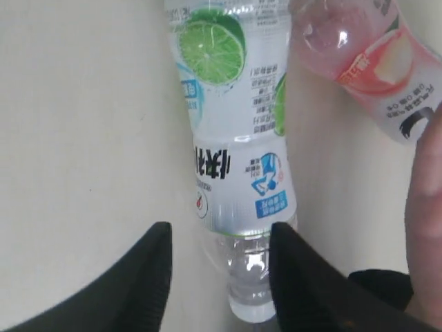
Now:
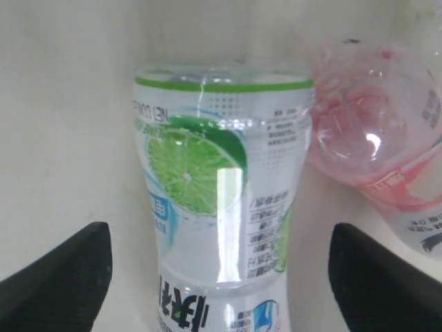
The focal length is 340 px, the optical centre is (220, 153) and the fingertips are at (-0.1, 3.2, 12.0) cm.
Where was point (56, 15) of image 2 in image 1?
out of view
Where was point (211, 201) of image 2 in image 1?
[224, 72]
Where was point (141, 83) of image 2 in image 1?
out of view
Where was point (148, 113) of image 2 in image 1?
[176, 16]
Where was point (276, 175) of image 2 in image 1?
[266, 50]
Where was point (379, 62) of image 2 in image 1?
out of view
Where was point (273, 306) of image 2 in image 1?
[276, 159]
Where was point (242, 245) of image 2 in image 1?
[248, 106]
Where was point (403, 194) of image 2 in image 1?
[374, 79]
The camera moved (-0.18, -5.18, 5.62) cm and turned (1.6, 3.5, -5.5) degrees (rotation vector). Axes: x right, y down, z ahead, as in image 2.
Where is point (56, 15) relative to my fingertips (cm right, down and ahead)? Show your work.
In image 1: out of view, so can't triangulate
Estimated depth: about 13.7 cm
Right of the camera = (x - centre x) * depth / focal length = (56 - 220) * 13.7 / 340 = -6.6 cm
Down from the camera = (y - centre y) * depth / focal length = (15 - 153) * 13.7 / 340 = -5.6 cm
From the fingertips = (right, down, depth) - fingertips = (-6.6, -5.6, 13.7) - (-0.1, 3.2, 12.0) = (-6.5, -8.8, 1.7) cm
Is that point where the fingertips would close? no
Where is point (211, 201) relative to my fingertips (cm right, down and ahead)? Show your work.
In image 1: (224, 72)
Lens distortion: small
Without the rotation = (224, 72) rotated by (-1.6, -3.5, 5.5) degrees = (211, 82)
Parallax in y = 82 - 201 = -119 px
Pixels from centre = 82 - 153 = -71 px
Depth = (focal length * move down - pixels from centre * move ahead) / parallax = (340 * (-5.18) - (-71) * 5.62) / (-119) = (-1761.2 - (-399.02)) / (-119) = -1362.18 / (-119) = 11.4 cm
Right of the camera = (x - centre x) * depth / focal length = (211 - 220) * 11.4 / 340 = -0.3 cm
Down from the camera = (y - centre y) * depth / focal length = (201 - 153) * 11.4 / 340 = 1.6 cm
From the fingertips = (right, down, depth) - fingertips = (-0.3, 1.6, 11.4) - (-0.1, 3.2, 12.0) = (-0.2, -1.6, -0.6) cm
Is that point where the fingertips would close? maybe
